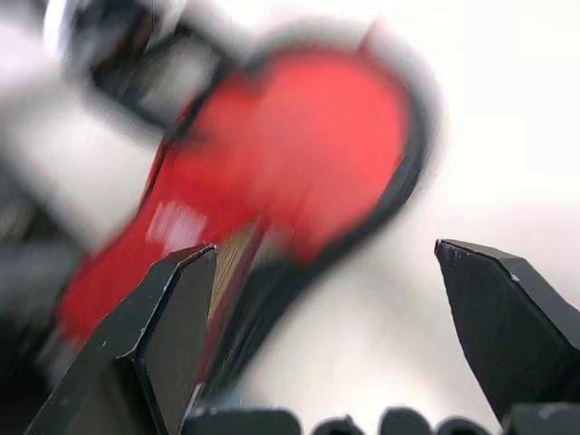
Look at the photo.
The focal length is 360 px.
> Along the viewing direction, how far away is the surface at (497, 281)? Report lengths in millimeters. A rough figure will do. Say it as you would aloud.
Seventy-five millimetres.
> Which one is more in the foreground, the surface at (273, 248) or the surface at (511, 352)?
The surface at (511, 352).
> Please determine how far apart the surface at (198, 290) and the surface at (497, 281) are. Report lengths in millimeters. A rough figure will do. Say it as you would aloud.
Sixty-seven millimetres.
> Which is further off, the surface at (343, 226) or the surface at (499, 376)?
The surface at (343, 226).
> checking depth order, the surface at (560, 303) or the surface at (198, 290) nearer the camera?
The surface at (560, 303).
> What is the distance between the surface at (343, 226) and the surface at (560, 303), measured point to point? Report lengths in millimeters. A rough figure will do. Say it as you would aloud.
One hundred forty-four millimetres.
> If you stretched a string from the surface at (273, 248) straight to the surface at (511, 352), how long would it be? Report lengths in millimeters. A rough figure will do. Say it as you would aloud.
One hundred forty-five millimetres.
